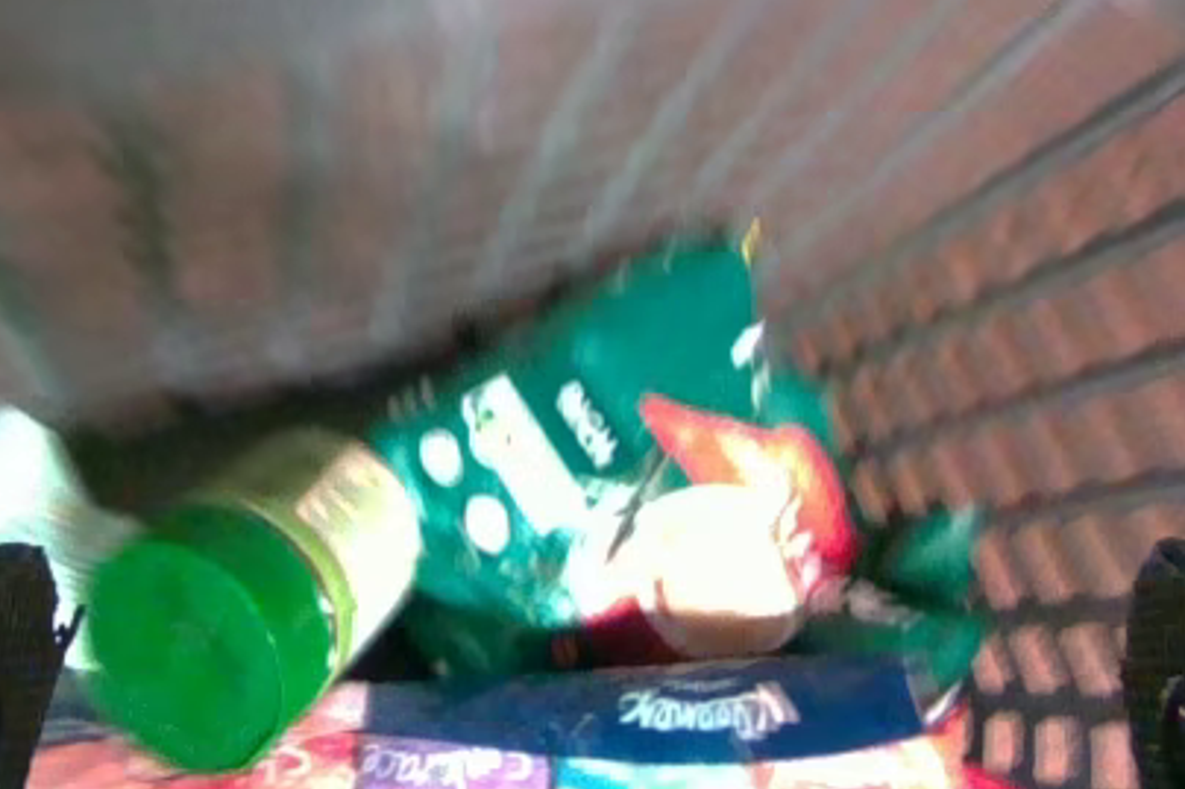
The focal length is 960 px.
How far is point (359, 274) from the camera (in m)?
0.296
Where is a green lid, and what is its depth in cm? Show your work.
Pixel: (209, 632)
Endpoints: (119, 722), (291, 550)
Size in pixels = √((291 − 119)² + (722 − 550)²) = 243 px
Actual size ≈ 6.5 cm
Distance = focal length × actual size ÷ size in pixels = 960 × 6.5 ÷ 243 = 25.7 cm
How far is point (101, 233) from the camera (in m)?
0.225
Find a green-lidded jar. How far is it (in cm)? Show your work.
Pixel: (253, 588)
Endpoints: (167, 513), (333, 679)
Size in pixels = √((333 − 167)² + (679 − 513)²) = 235 px
Actual size ≈ 6.3 cm
Distance = focal length × actual size ÷ size in pixels = 960 × 6.3 ÷ 235 = 25.7 cm
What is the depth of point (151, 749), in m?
0.250
